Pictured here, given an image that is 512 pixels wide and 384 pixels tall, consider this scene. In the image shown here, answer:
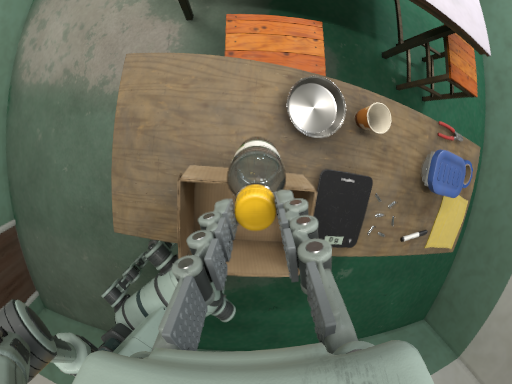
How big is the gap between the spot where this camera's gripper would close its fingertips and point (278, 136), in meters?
0.413

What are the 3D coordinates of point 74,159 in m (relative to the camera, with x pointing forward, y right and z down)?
(1.160, -1.256, -0.225)

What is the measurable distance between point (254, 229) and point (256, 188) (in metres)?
0.030

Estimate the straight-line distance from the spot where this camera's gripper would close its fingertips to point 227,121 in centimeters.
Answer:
41.0

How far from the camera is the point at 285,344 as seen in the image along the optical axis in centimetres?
174.0

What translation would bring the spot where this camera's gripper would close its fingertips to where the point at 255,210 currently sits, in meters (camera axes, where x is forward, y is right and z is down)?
(0.009, 0.000, -0.006)

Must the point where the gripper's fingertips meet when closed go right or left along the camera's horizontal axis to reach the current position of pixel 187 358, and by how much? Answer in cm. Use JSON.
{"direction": "left", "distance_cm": 1.6}

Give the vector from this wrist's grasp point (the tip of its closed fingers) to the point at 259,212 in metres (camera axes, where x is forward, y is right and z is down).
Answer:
(0.009, 0.003, -0.005)

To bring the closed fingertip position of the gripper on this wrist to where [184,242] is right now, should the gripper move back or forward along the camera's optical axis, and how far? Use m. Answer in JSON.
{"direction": "forward", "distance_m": 0.290}

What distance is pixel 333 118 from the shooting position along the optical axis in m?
0.516

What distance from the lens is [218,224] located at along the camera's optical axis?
12.8 cm

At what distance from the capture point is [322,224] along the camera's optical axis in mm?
578

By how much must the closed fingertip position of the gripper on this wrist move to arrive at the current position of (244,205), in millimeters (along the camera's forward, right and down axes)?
(7, -8, -10)

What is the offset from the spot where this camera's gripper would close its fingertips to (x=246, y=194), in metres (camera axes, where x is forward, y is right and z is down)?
(0.006, -0.006, -0.018)

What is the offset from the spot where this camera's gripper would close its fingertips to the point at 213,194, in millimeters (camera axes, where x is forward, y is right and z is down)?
(394, -105, -13)

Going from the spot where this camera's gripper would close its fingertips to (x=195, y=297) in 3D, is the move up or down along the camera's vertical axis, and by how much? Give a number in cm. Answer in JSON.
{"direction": "down", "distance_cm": 2.6}

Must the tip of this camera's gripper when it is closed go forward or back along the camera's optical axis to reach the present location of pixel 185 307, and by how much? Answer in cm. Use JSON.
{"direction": "back", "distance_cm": 7.5}

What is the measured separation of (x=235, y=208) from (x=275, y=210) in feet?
0.094

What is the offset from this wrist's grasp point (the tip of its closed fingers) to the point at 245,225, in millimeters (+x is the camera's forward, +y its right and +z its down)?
(13, -7, 5)

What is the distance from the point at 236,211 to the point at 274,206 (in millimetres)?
27
